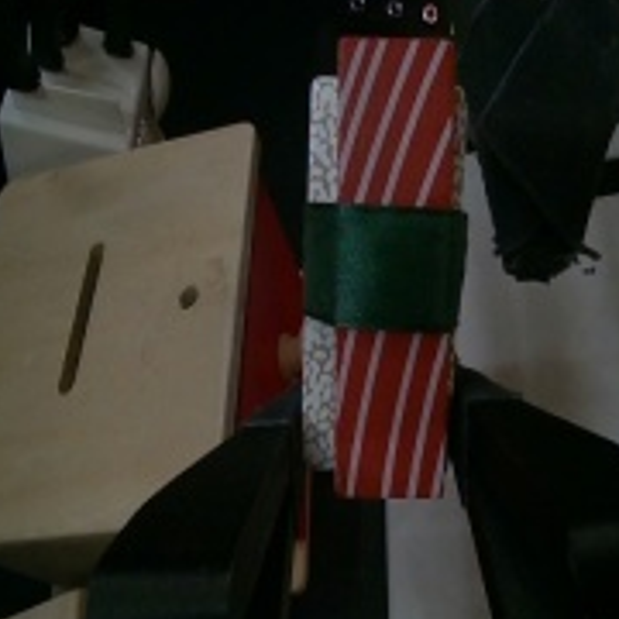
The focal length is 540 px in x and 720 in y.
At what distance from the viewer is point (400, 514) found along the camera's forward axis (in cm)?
27.6

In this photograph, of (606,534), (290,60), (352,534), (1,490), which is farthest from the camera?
(290,60)

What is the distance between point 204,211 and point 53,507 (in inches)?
4.25

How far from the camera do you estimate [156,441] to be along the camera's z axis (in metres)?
0.208

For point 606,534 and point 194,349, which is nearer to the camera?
point 606,534

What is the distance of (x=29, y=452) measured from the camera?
22.3cm

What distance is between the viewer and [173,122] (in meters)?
0.453

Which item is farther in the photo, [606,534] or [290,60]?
[290,60]

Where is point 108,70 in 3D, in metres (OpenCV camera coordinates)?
(-0.110, -0.099, 0.308)

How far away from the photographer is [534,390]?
28.1 centimetres

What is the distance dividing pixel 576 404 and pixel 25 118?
0.302m

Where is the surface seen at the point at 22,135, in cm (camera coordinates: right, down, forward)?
(-14.4, -6.6, 28.5)

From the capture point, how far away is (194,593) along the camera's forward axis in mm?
72

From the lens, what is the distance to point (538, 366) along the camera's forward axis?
0.286m

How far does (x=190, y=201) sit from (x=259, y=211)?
1.24 inches

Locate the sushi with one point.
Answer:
(393, 263)

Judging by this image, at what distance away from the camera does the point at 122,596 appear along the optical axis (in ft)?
0.239

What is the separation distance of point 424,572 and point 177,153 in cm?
19.7
